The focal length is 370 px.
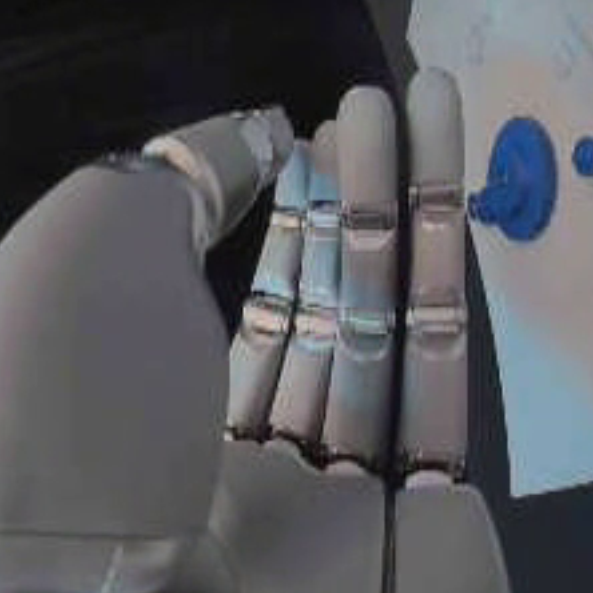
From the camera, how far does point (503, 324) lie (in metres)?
0.245

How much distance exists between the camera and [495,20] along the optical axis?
20.0 centimetres

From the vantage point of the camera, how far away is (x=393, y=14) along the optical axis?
0.379m

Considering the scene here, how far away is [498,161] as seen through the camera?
206mm

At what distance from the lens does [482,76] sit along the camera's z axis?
0.231 metres

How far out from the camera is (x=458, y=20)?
24.5cm

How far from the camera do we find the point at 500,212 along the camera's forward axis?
20.9 centimetres
